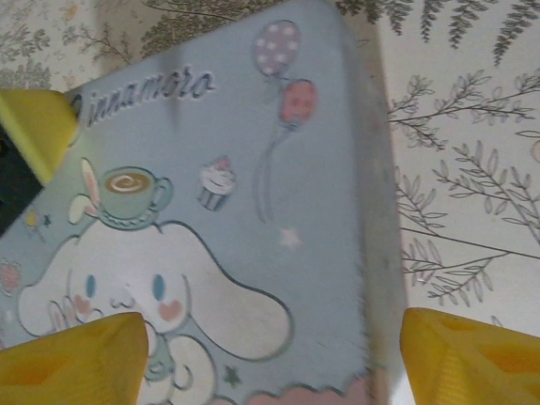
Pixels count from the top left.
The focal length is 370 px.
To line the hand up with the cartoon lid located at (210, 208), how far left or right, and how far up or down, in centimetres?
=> left by 1.9 cm; up by 1.9 cm
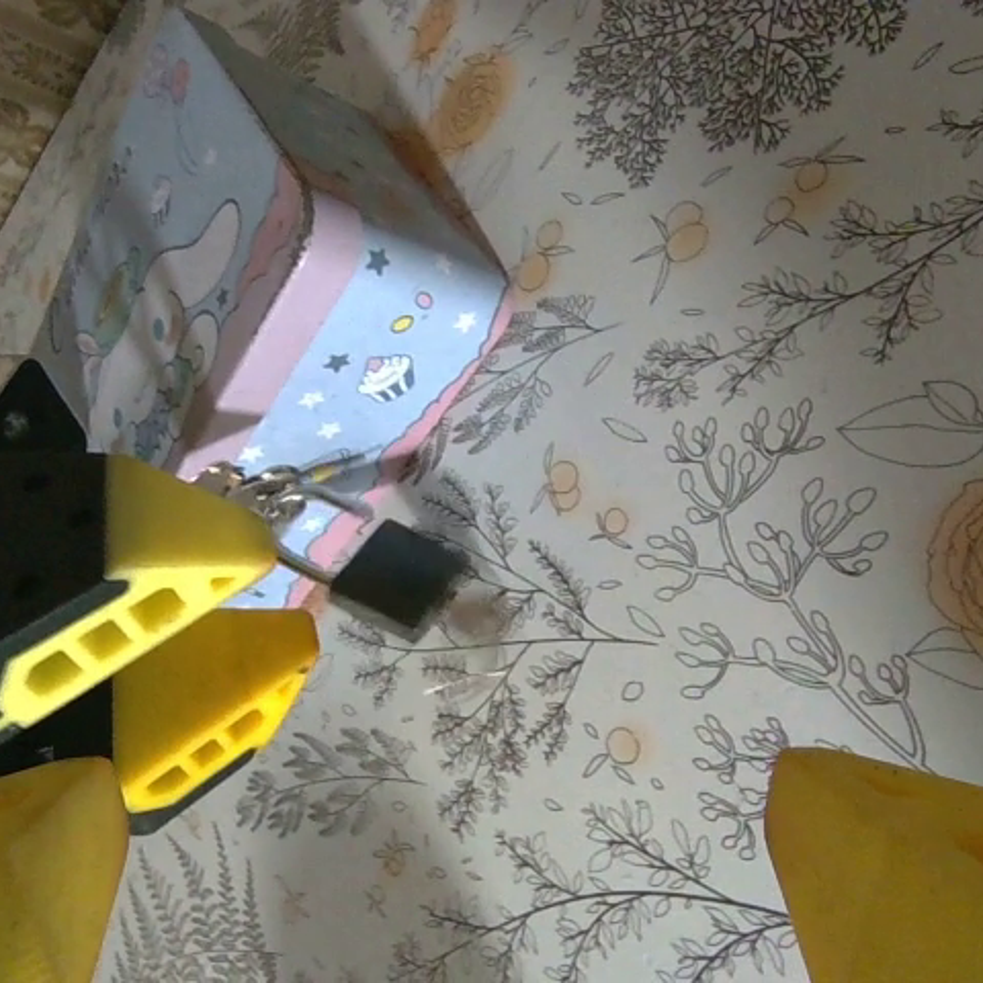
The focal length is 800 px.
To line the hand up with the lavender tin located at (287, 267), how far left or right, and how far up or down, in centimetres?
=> left by 3.4 cm; up by 4.1 cm
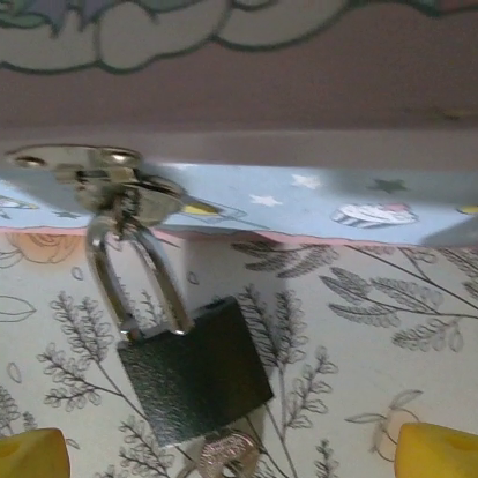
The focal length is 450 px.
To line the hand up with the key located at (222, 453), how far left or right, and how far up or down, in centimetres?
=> left by 0.2 cm; down by 2.3 cm
